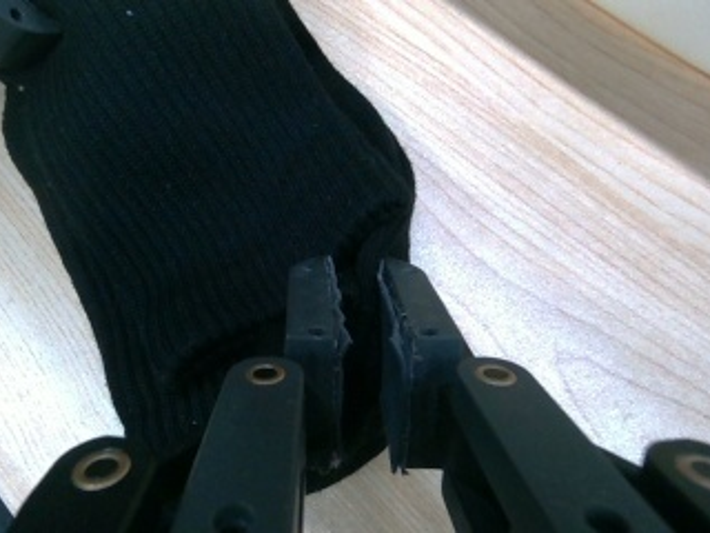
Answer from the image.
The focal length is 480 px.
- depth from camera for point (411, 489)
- 0.121 meters
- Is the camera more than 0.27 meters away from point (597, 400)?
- nope
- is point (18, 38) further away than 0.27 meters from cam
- nope
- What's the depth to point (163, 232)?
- 0.108 meters
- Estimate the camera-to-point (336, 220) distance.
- 0.105 meters
